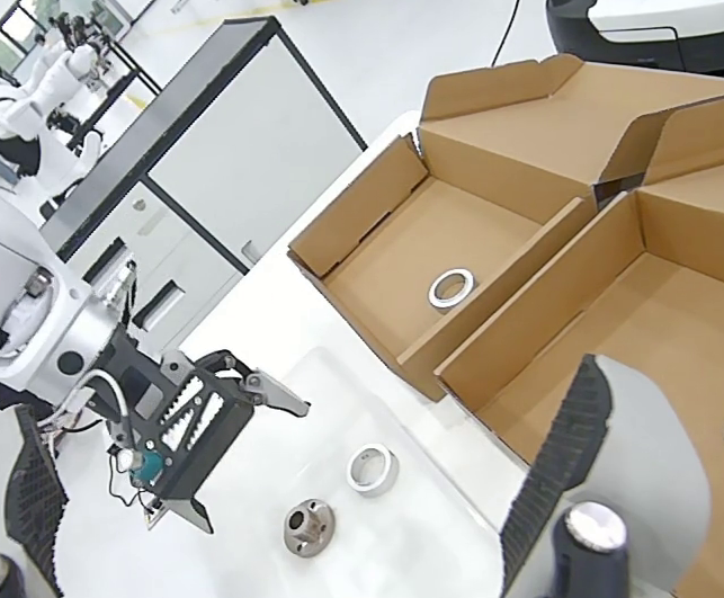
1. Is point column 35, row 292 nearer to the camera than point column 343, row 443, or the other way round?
Point column 35, row 292.
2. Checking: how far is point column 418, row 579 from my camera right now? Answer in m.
Approximately 0.405 m.
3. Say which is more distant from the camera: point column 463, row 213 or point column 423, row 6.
Point column 423, row 6.
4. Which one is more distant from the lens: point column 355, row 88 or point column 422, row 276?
Point column 355, row 88.
